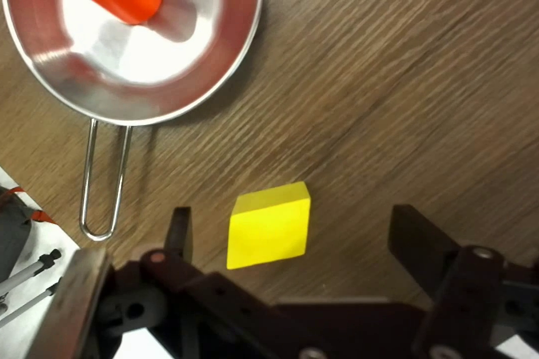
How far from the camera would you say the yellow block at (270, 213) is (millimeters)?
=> 183
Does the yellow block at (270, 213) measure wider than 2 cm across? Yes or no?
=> Yes.
